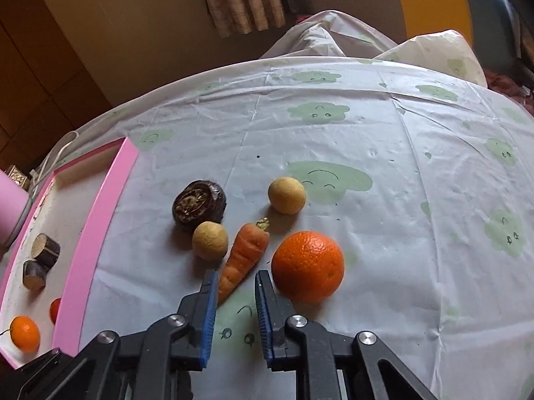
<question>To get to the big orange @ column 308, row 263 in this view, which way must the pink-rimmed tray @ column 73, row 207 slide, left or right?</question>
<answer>right</answer>
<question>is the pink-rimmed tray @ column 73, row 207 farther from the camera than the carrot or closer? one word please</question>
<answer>farther</answer>
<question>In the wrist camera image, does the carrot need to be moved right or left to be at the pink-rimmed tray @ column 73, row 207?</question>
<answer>left</answer>
